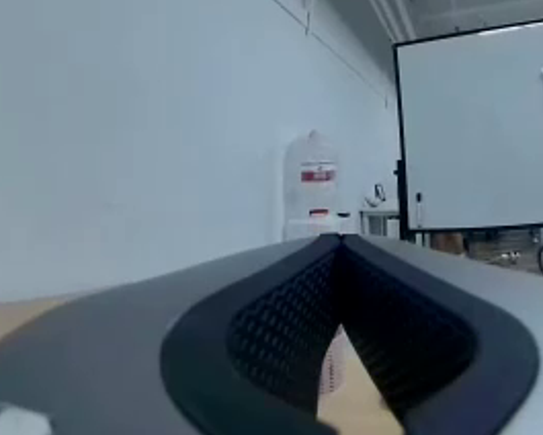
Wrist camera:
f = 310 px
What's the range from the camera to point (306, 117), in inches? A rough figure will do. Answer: Approximately 72 inches
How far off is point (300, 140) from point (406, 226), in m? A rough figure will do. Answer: Approximately 0.75 meters
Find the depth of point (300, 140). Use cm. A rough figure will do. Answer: Approximately 167 centimeters
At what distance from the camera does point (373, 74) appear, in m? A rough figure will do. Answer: Approximately 2.98 meters
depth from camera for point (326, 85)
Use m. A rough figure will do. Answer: Approximately 2.04 meters
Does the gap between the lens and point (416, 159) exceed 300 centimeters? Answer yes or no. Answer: No
